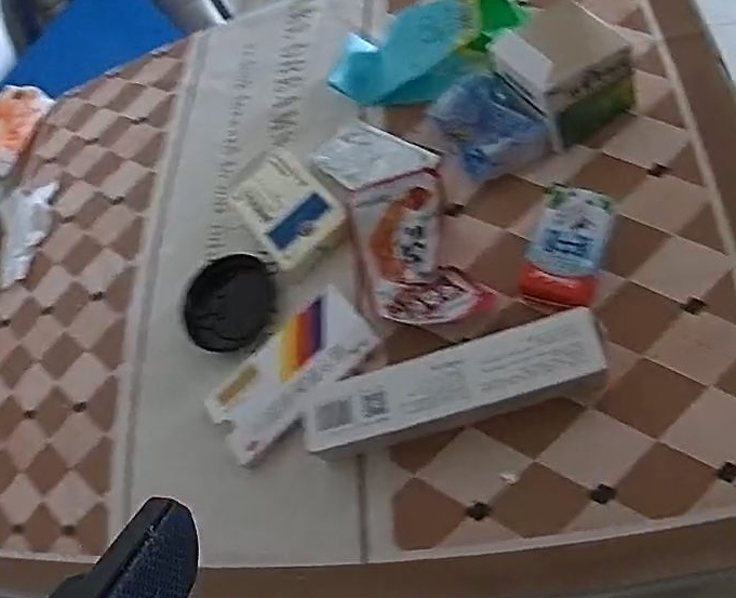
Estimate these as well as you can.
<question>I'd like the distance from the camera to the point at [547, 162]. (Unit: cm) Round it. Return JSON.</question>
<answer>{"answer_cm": 51}</answer>
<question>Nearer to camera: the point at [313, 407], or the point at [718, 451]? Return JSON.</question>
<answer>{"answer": "point at [718, 451]"}</answer>
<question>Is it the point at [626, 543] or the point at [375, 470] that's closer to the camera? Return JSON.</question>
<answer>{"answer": "point at [626, 543]"}</answer>
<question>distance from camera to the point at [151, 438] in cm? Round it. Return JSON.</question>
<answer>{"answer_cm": 56}</answer>
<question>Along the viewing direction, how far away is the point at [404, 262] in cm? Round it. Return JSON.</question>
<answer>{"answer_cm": 52}</answer>
